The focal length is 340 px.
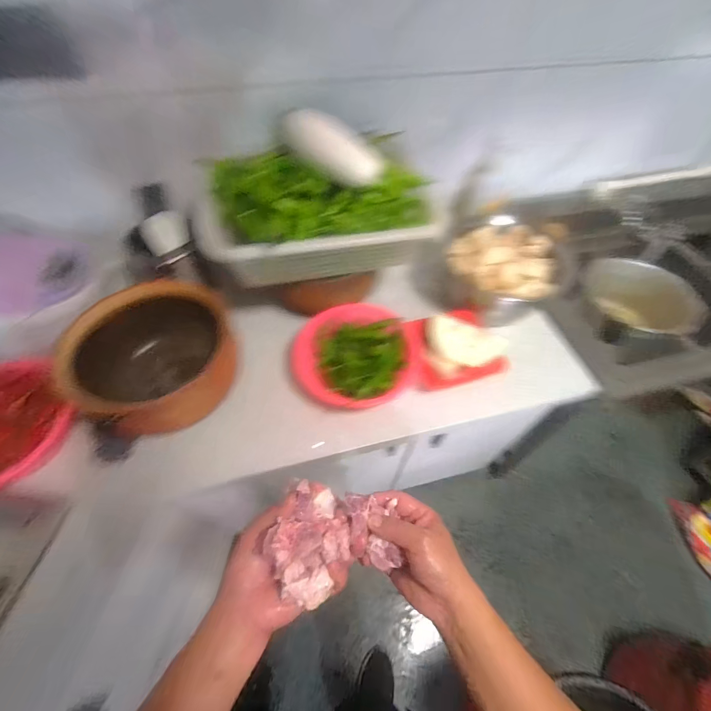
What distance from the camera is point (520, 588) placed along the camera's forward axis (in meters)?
1.289

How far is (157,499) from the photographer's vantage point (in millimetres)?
630

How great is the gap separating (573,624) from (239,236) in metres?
1.630

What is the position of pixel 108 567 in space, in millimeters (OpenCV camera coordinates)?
(-412, 354, 570)

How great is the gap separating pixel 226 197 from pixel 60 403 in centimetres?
46.0

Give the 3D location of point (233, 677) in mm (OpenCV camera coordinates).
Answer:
(-111, 292, 310)

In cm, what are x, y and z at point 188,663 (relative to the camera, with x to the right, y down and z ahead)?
(-15.1, 27.9, 30.9)

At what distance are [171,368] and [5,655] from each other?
0.500 m

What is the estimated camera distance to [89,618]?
21.36 inches

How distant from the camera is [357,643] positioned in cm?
113.2

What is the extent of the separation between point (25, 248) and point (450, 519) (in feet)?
5.291

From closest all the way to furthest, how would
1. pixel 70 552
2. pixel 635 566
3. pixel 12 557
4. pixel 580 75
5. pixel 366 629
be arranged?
pixel 70 552 < pixel 12 557 < pixel 580 75 < pixel 366 629 < pixel 635 566

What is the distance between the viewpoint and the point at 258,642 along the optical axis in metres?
0.325

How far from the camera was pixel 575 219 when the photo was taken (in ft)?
3.743

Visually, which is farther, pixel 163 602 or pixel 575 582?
pixel 575 582

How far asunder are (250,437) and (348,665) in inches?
37.60

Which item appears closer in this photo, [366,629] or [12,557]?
[12,557]

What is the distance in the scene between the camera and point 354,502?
0.368m

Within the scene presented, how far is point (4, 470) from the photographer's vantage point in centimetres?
55.7

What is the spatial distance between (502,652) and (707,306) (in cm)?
127.1

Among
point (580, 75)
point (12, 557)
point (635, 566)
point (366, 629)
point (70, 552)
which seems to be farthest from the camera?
point (635, 566)

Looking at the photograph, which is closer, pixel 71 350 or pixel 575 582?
pixel 71 350

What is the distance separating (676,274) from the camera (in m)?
1.114
